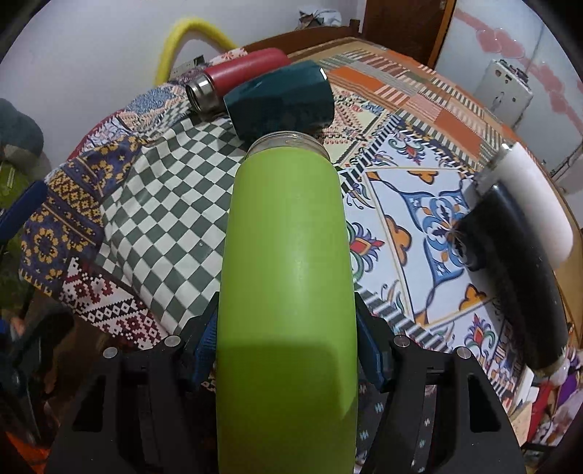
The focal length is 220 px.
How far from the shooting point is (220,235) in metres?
0.164

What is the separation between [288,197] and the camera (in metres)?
0.097

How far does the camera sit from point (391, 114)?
23.6cm

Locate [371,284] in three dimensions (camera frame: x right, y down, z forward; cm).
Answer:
(6.0, 3.0, 14.8)

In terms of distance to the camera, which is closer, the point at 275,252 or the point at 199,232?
the point at 275,252

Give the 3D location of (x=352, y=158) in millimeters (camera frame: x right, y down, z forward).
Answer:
(64, -79, 198)

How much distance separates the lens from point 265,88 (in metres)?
0.153

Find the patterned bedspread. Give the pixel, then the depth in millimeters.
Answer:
[408, 204], 177 millimeters

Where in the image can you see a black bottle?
(510, 270)

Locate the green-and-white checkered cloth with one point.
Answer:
[160, 226]

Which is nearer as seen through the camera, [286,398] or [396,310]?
[286,398]

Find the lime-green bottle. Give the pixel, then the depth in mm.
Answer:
(288,277), 83 mm

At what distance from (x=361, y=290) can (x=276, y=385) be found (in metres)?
0.099

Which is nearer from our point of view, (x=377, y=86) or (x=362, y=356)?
(x=362, y=356)

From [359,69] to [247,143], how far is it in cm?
76.9

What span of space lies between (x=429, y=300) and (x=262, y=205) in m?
0.141

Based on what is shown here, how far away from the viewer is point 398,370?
0.061 m

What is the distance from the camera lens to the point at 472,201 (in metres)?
0.181

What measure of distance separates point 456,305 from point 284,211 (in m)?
0.161

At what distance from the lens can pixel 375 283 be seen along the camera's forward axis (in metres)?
0.148

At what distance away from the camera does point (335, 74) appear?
60.2 cm
